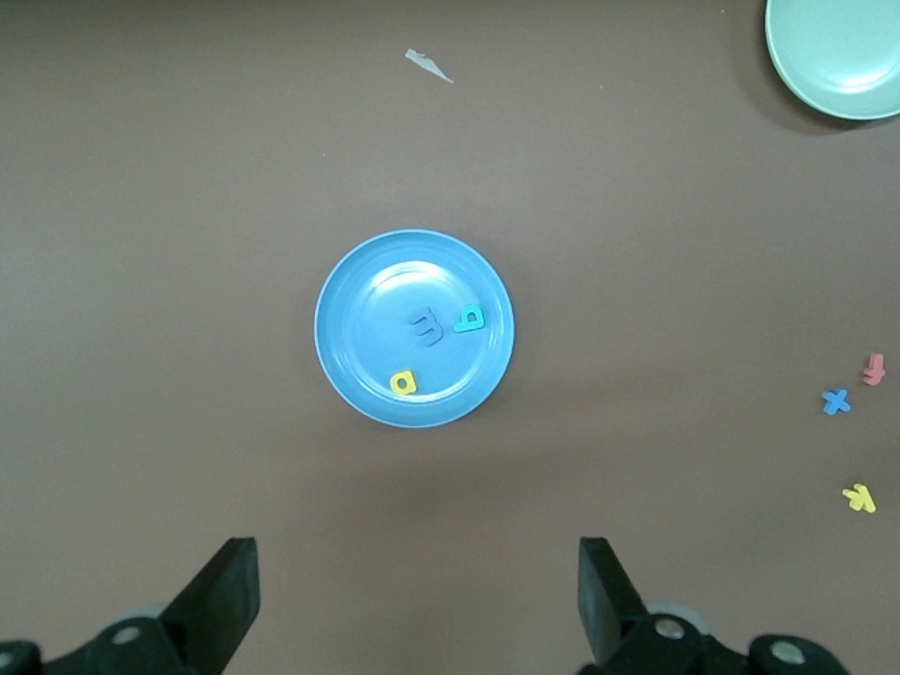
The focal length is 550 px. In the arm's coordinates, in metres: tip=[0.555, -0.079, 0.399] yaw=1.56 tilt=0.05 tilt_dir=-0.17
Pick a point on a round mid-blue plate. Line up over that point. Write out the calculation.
Round mid-blue plate: at (414, 310)
Spot straight below the gripper: (447, 352)
Error right in the image ≈ -0.033 m
Error up in the image ≈ 0.045 m
Image right, in the arm's axes = (cos(yaw), sin(yaw)) = (cos(1.56), sin(1.56)) = (0.011, 1.000)
Image up, in the arm's axes = (-sin(yaw), cos(yaw)) = (-1.000, 0.011)
Move = error right · image right + error up · image up = -0.033 · (0.011, 1.000) + 0.045 · (-1.000, 0.011) = (-0.045, -0.033) m
New position = tip + move = (0.555, -0.079) + (-0.045, -0.033) = (0.510, -0.112) m
Length of the move = √((-0.045)² + (-0.033)²) = 0.056 m
Lined up before moving (within 0.02 m)? 0.056 ≥ 0.02, so no
